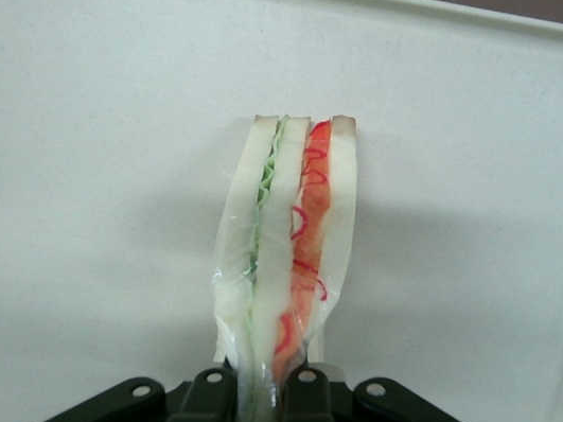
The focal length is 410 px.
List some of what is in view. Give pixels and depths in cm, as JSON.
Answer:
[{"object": "sandwich", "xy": [284, 250], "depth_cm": 13.7}]

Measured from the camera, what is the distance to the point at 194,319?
0.224 meters

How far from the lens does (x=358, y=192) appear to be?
0.692ft

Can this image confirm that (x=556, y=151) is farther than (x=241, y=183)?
Yes

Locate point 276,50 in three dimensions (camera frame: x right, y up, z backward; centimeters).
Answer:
(-0.2, 7.7, -19.7)

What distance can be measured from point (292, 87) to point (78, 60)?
0.100 meters

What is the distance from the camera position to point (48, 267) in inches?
8.52

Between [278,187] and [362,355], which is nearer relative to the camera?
[278,187]

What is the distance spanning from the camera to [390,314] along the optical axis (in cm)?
22.5

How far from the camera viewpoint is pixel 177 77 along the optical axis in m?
0.199

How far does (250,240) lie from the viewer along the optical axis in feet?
0.460

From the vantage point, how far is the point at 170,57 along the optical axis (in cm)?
19.7

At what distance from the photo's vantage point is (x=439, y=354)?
0.756 feet

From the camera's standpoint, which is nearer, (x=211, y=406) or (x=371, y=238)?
(x=211, y=406)

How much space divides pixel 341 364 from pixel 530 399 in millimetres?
119

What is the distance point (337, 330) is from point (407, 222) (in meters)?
0.071

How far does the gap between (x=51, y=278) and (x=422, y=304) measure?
198mm

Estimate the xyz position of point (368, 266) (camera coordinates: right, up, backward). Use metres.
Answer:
(0.047, -0.030, -0.219)
